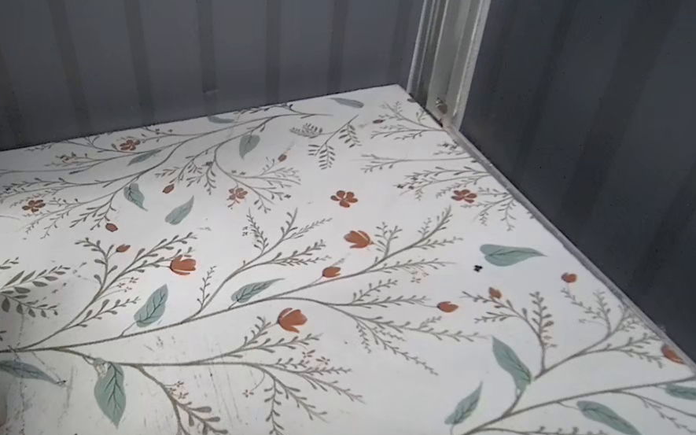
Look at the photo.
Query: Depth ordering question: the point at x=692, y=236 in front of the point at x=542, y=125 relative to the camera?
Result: Yes.
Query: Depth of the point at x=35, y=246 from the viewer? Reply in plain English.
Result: Roughly 0.297 meters from the viewpoint.
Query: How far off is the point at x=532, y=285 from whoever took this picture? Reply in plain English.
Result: Around 0.315 meters.
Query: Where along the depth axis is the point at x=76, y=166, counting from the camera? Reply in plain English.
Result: 0.367 meters or so.
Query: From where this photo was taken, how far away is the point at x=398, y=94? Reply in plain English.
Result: It's roughly 0.478 meters from the lens.
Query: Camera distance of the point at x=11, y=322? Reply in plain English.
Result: It's 0.249 meters away.
